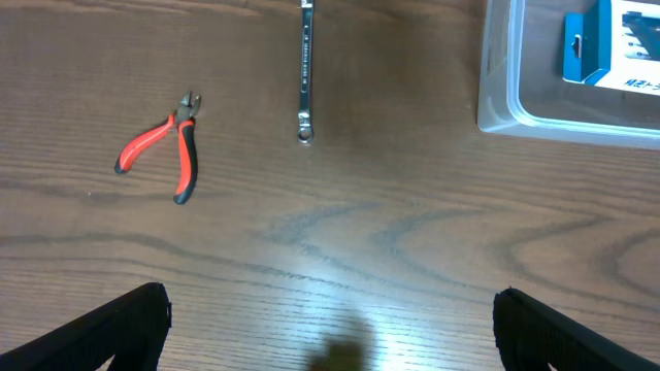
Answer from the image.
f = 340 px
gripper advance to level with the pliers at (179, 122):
0.26 m
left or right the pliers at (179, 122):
left
